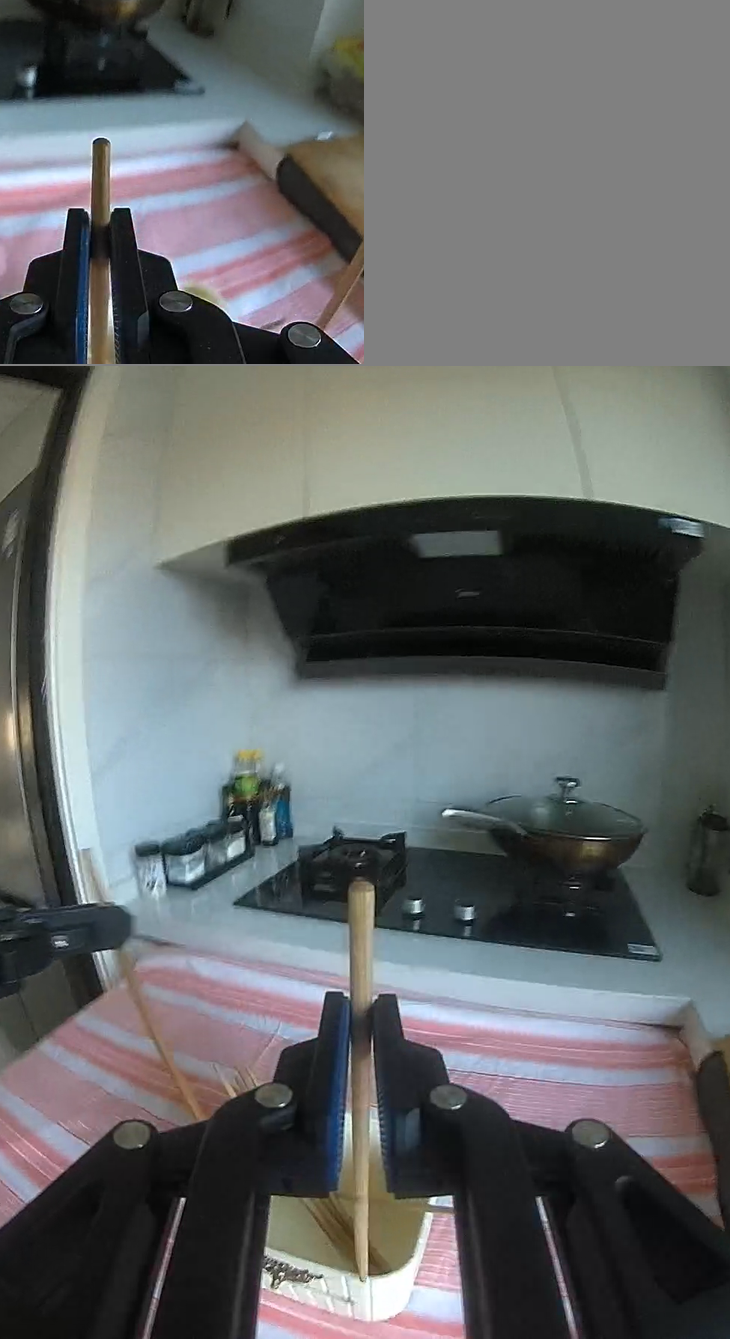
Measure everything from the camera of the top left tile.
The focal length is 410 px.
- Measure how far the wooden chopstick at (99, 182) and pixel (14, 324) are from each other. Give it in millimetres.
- 78 mm
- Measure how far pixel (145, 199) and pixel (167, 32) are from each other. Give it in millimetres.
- 632 mm
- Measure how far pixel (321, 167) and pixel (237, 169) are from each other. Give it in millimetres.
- 146 mm
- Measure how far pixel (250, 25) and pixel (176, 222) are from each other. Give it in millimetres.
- 654 mm
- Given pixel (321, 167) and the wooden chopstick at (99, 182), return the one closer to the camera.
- The wooden chopstick at (99, 182)
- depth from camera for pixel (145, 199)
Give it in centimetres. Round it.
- 59 cm
